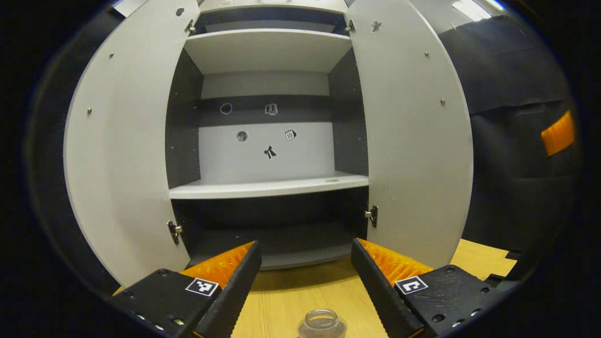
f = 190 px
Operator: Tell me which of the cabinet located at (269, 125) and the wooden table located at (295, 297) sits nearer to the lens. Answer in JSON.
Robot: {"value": "wooden table"}
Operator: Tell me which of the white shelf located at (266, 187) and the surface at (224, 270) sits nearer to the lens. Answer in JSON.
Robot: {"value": "surface at (224, 270)"}
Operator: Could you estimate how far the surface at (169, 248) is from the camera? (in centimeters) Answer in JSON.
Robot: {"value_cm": 26.1}
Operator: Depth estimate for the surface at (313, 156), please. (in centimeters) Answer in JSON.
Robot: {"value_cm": 66.4}
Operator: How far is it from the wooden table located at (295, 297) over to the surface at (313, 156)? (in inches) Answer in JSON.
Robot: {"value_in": 20.7}
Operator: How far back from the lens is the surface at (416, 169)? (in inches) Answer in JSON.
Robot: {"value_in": 10.6}
